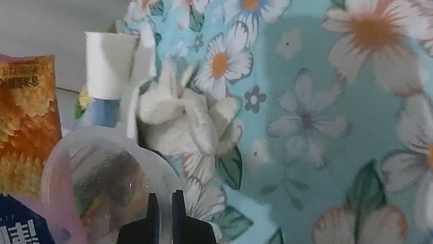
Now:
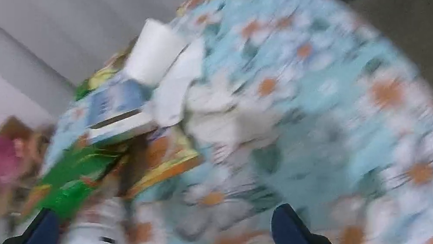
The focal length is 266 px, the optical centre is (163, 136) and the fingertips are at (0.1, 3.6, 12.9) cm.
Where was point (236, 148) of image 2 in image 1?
[202, 157]
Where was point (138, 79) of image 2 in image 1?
[101, 98]
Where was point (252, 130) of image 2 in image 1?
[212, 132]
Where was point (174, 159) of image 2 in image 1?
[143, 185]
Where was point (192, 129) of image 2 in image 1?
[154, 145]
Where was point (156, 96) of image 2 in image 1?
[120, 113]
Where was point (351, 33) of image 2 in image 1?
out of view
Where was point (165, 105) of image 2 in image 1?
[123, 126]
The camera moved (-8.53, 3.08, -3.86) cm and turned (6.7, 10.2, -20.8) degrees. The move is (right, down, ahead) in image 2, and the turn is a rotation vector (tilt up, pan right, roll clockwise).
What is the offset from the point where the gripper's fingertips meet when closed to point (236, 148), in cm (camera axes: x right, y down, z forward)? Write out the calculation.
Match in image 1: (202, 157)
Lens distortion: small
Without the rotation = (202, 157) rotated by (-6.7, -10.2, 20.8) degrees = (140, 192)
Parallax in x = 140 - 236 = -96 px
Pixels from centre = 140 - 163 = -23 px
Depth = (focal length × move right - pixels from centre × move ahead) / parallax = (266 × (-8.53) - (-23) × (-3.86)) / (-96) = (-2268.98 - 88.78) / (-96) = -2357.76 / (-96) = 24.6 cm
Right of the camera ≈ 6.9 cm
Down from the camera ≈ 1.2 cm
Offset = (right, down, depth) - fingertips = (6.9, 1.2, 24.6) - (0.1, 3.6, 12.9) = (6.8, -2.4, 11.7) cm
Between the fingers? no
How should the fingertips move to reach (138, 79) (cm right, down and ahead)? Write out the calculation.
Match in image 1: (101, 98)
Lens distortion: small
Without the rotation = (101, 98) rotated by (-6.7, -10.2, 20.8) degrees = (64, 99)
Parallax in x = 64 - 138 = -74 px
Pixels from centre = 64 - 163 = -99 px
Depth = (focal length × move right - pixels from centre × move ahead) / parallax = (266 × (-8.53) - (-99) × (-3.86)) / (-74) = (-2268.98 - 382.14) / (-74) = -2651.12 / (-74) = 35.8 cm
Right of the camera ≈ -3.5 cm
Down from the camera ≈ -7.8 cm
Offset = (right, down, depth) - fingertips = (-3.5, -7.8, 35.8) - (0.1, 3.6, 12.9) = (-3.6, -11.4, 22.9) cm
Between the fingers? no
